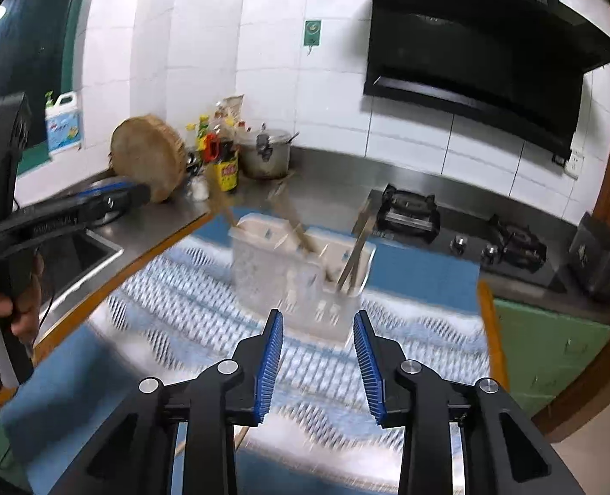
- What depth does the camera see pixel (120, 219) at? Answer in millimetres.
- approx. 708 millimetres
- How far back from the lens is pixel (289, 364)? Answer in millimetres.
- approx. 346 millimetres
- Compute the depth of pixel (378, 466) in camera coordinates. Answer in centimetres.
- approx. 21.9 centimetres
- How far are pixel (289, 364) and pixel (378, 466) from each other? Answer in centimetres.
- approx. 18.5 centimetres
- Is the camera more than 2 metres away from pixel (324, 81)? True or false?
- false
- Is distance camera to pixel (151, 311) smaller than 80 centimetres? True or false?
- true
